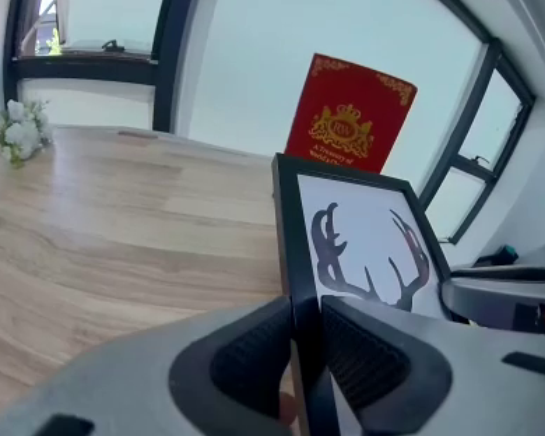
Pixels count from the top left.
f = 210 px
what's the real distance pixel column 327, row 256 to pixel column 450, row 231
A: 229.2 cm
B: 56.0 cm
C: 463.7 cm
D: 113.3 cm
A
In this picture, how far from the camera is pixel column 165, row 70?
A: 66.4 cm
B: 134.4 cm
A
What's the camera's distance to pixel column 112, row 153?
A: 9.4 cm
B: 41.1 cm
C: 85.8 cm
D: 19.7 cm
B
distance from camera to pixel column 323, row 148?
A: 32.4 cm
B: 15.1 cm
A
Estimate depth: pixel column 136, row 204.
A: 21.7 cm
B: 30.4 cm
B
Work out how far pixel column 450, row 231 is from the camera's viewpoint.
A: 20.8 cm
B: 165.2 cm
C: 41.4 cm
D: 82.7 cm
B
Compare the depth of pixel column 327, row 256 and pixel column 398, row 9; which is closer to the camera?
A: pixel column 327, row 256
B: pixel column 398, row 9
A
